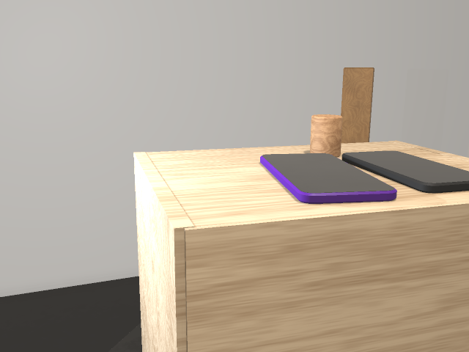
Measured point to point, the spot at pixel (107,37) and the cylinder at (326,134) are 2.48 metres apart.
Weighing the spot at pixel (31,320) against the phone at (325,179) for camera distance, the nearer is the phone at (325,179).
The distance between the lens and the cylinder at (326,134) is 0.51 metres.
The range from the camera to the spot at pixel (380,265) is 0.34 metres.
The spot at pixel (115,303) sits 2.74 metres from the camera.
